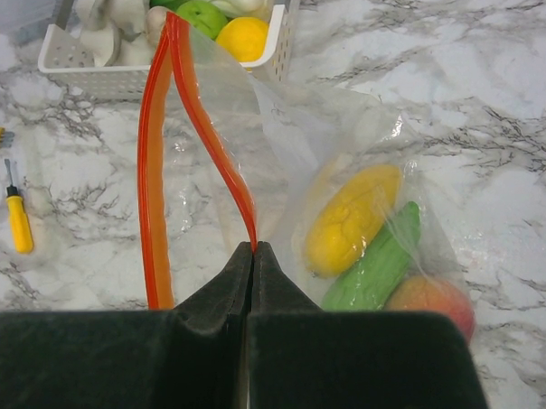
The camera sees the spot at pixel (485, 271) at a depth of 0.304 metres.
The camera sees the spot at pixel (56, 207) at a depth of 0.464 metres.
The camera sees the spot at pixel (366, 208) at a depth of 0.292 metres.
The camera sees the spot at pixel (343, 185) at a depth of 0.317 metres.
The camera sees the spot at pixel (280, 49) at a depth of 0.350 metres.
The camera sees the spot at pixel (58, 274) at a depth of 0.439 metres.
